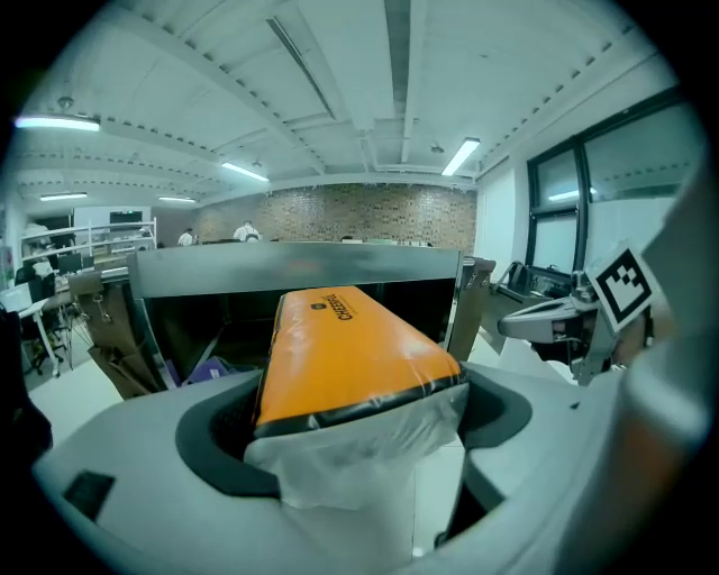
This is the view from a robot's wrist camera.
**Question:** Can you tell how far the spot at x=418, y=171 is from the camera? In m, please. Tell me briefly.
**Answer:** From the viewpoint of this photo, the spot at x=418, y=171 is 2.997 metres away.

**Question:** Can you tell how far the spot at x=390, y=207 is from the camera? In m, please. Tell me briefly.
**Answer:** From the viewpoint of this photo, the spot at x=390, y=207 is 3.466 metres away.

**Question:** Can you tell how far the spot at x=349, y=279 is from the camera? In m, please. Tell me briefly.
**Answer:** From the viewpoint of this photo, the spot at x=349, y=279 is 0.305 metres away.

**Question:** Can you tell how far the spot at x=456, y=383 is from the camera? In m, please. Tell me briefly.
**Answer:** From the viewpoint of this photo, the spot at x=456, y=383 is 0.074 metres away.

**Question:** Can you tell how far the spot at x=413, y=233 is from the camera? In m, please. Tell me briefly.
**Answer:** From the viewpoint of this photo, the spot at x=413, y=233 is 3.509 metres away.

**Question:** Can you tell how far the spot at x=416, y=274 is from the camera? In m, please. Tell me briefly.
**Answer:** From the viewpoint of this photo, the spot at x=416, y=274 is 0.373 metres away.

